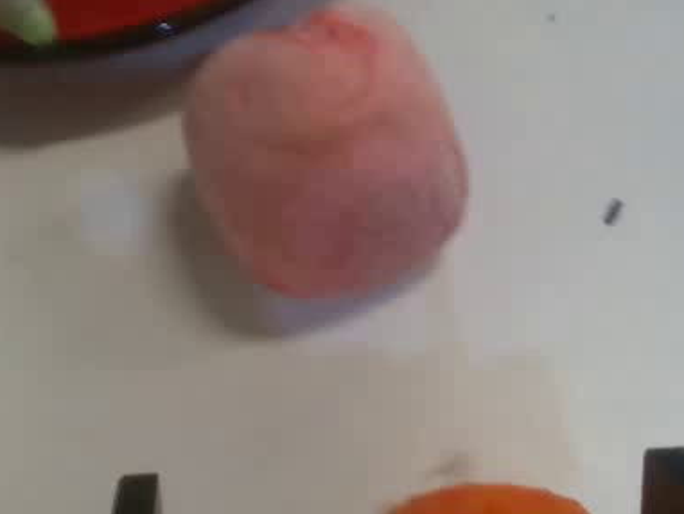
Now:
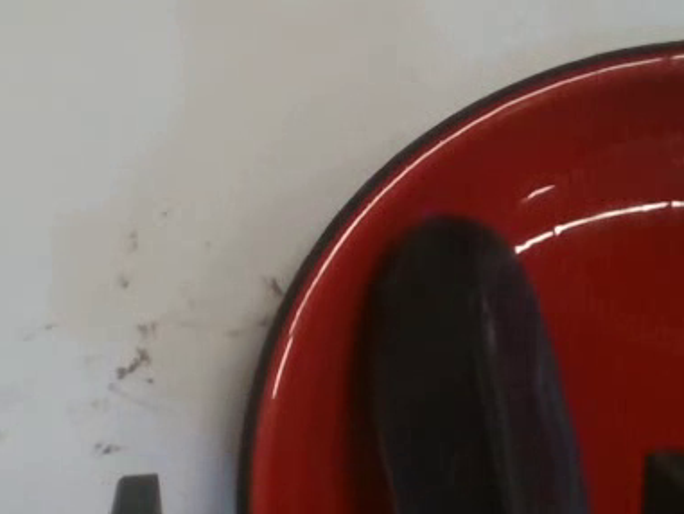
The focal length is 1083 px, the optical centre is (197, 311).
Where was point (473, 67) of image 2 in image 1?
out of view
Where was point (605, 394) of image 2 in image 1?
out of view
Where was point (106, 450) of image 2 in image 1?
out of view
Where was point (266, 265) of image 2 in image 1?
out of view
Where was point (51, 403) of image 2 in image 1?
out of view
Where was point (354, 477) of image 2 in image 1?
out of view
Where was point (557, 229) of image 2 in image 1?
out of view
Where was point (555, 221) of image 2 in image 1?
out of view
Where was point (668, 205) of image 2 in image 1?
out of view
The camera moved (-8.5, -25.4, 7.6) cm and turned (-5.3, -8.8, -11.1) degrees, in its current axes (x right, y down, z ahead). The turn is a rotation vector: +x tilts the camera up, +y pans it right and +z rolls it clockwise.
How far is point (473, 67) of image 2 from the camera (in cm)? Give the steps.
Same point in image 1: out of view, so can't triangulate
Depth ≈ 33.7 cm
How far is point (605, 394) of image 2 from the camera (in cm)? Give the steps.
Same point in image 1: out of view, so can't triangulate
Depth ≈ 29.4 cm
